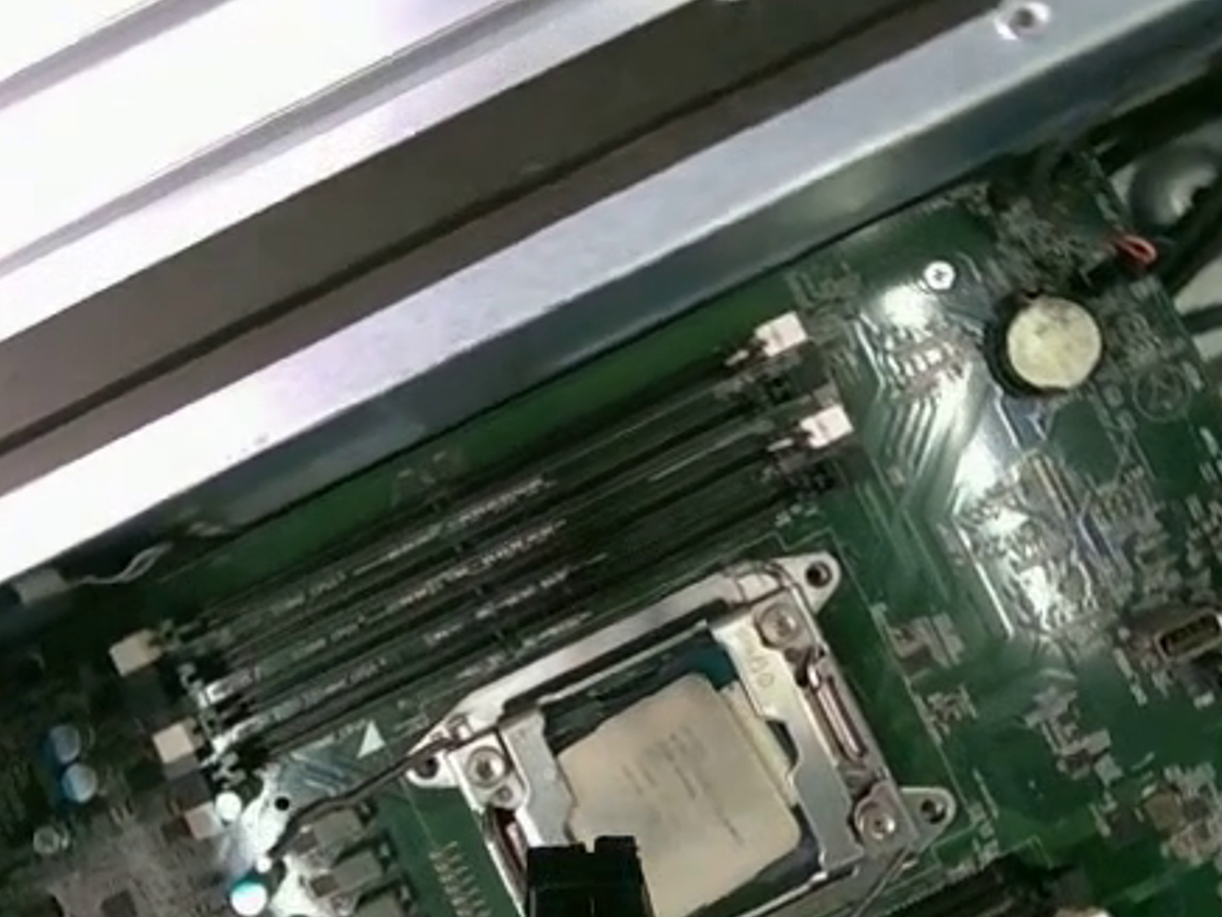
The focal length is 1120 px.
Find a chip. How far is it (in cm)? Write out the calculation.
Position in the image: (682, 769)
Opposite edges: (625, 708), (736, 890)
Apparent span = √((736 − 625)² + (890 − 708)²) = 213 px
Actual span ≈ 4.4 cm
Depth = focal length × actual span ÷ apparent span = 1120 × 4.4 ÷ 213 = 23.1 cm
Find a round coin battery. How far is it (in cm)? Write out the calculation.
Position in the image: (1052, 337)
Opposite edges: (999, 344), (1102, 344)
Apparent span = 1102 − 999 = 103 px
Actual span ≈ 2.2 cm
Depth = focal length × actual span ÷ apparent span = 1120 × 2.2 ÷ 103 = 23.9 cm
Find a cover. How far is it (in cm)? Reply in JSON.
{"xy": [522, 780], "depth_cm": 23.3}
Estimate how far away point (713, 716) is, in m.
0.231
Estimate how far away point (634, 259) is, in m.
0.093
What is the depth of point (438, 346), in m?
0.093
